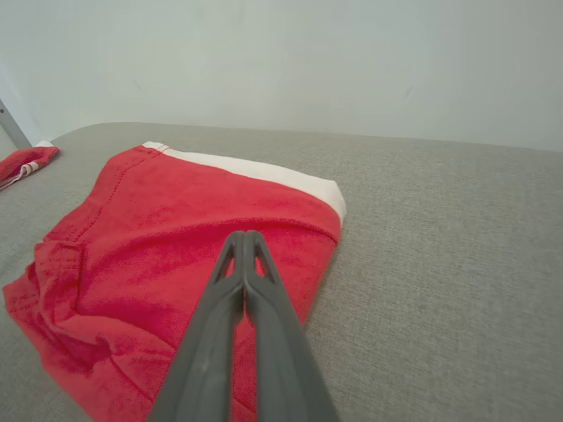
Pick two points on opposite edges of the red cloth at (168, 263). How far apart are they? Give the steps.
Real size ≈ 15.4 cm
Edge pixels: (35, 345), (292, 188)
Size in pixels = sqrt((292 - 35)^2 + (345 - 188)^2) = 301 px
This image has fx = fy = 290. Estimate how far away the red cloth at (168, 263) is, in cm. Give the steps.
Depth = focal length * real size / size in pixels = 290 * 15.4 / 301 = 14.8 cm
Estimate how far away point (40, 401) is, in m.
0.154
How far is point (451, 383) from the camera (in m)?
0.126
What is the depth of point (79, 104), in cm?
78.9
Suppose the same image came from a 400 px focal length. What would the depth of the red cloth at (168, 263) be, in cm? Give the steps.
Depth = focal length * real size / size in pixels = 400 * 15.4 / 301 = 20.5 cm
